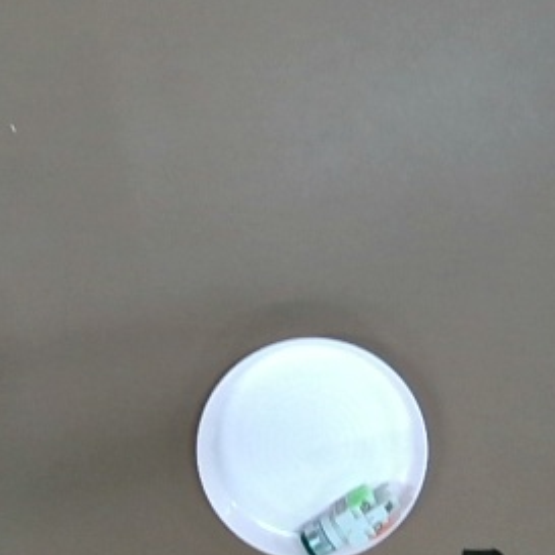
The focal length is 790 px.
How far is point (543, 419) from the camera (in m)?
0.638
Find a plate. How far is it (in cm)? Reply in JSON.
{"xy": [310, 419], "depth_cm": 63.5}
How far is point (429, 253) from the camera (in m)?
0.625
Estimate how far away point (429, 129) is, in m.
0.615
